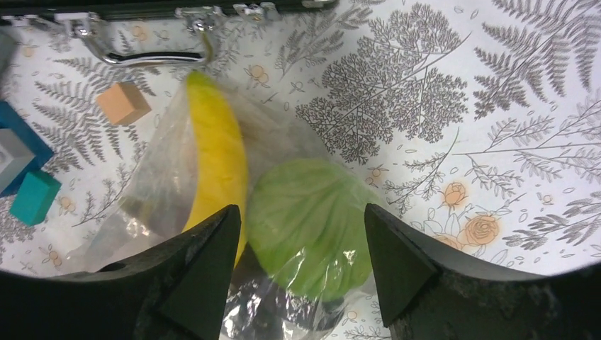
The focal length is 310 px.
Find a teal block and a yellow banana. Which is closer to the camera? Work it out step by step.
Teal block: pixel (40, 187), depth ~ 28.0 cm
Yellow banana: pixel (220, 145), depth ~ 19.5 cm
Depths: 19.5 < 28.0
Answer: yellow banana
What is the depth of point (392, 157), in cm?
25.5
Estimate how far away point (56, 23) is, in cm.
24.0
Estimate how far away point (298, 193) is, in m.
0.201
